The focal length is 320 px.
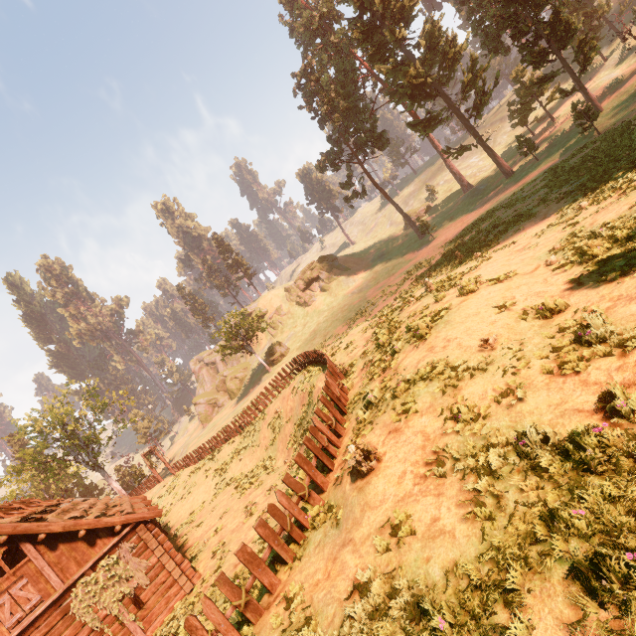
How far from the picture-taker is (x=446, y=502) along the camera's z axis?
543 cm

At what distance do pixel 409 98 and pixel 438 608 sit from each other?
45602 mm

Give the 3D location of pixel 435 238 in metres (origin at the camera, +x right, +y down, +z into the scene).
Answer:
(15.48, -10.52, 41.81)

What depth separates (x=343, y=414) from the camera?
1148 cm

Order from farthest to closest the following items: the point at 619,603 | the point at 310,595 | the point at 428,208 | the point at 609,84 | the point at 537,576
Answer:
1. the point at 428,208
2. the point at 609,84
3. the point at 310,595
4. the point at 537,576
5. the point at 619,603

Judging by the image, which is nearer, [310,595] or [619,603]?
[619,603]

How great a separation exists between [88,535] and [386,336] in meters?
14.4

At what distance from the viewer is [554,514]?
4.15 m

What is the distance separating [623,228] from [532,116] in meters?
62.8

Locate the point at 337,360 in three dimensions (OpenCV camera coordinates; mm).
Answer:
(1088, 2372, 17859)

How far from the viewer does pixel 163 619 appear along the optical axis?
12.4m

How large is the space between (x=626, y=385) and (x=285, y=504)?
7.24m

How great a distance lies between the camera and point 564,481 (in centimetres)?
459

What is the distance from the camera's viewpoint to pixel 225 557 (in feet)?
43.8

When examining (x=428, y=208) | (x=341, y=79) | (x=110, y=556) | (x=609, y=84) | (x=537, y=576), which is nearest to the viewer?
(x=537, y=576)

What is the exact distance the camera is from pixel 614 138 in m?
22.8

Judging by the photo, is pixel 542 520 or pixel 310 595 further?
pixel 310 595

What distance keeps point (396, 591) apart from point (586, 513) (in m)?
2.81

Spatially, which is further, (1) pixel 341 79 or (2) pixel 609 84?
(1) pixel 341 79

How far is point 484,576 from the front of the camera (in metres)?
4.18

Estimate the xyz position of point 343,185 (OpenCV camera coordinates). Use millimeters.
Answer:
(3927, -20560, 49281)

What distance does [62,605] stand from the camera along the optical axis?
11.3 meters

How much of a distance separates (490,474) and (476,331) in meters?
4.61
